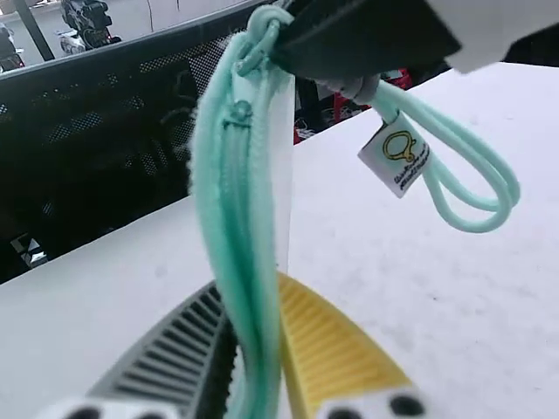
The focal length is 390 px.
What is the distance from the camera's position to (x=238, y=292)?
0.372 feet

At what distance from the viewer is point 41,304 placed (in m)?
0.39

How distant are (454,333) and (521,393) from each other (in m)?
0.05

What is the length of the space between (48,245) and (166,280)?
0.34 meters

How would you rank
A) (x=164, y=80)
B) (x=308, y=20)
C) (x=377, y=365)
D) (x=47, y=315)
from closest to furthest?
(x=377, y=365) → (x=308, y=20) → (x=47, y=315) → (x=164, y=80)

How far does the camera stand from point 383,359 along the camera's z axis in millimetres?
93

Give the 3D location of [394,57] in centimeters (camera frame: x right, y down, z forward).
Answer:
(3.3, -4.4, 11.4)

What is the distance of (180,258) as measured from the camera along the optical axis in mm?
396

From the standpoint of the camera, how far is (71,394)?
0.29 meters

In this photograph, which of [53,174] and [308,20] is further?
[53,174]

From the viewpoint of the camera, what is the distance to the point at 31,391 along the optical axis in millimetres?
299

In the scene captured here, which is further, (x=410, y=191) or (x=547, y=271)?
(x=410, y=191)

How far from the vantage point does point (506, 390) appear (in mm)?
219

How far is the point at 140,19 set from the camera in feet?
5.36

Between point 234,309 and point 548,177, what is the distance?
37.0cm

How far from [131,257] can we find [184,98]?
0.24 m

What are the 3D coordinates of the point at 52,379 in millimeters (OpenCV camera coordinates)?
(-174, 131, 304)

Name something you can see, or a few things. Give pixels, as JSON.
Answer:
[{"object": "small tag", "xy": [397, 153]}]
